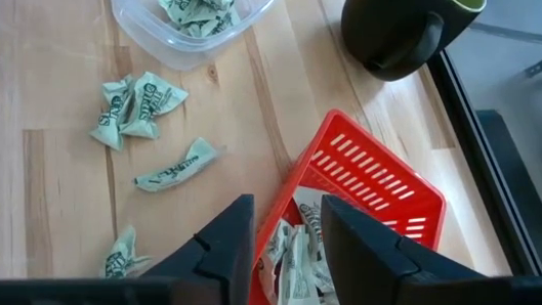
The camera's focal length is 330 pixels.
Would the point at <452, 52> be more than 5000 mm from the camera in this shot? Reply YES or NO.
NO
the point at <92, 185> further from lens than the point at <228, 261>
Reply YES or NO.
YES
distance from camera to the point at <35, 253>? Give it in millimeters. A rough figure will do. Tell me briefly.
175 mm.
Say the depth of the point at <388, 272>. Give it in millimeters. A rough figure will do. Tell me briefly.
About 66 mm.
